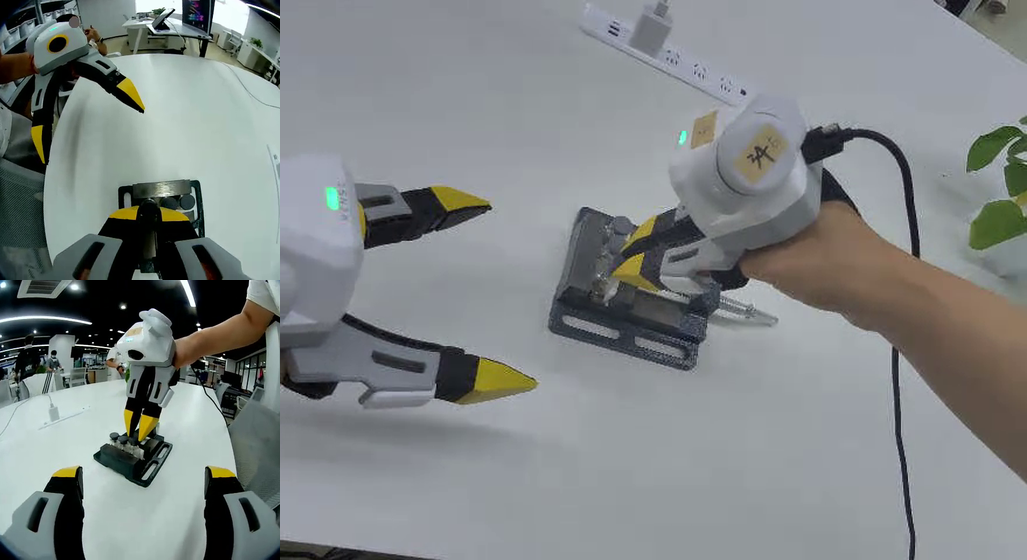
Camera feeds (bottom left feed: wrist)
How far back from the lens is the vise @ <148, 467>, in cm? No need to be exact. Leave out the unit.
24
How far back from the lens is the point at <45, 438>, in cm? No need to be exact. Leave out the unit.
29
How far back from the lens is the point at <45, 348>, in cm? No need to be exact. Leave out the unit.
411
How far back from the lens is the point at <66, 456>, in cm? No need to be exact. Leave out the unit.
24
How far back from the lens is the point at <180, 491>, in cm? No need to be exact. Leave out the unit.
19
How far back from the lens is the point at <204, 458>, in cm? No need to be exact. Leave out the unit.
27
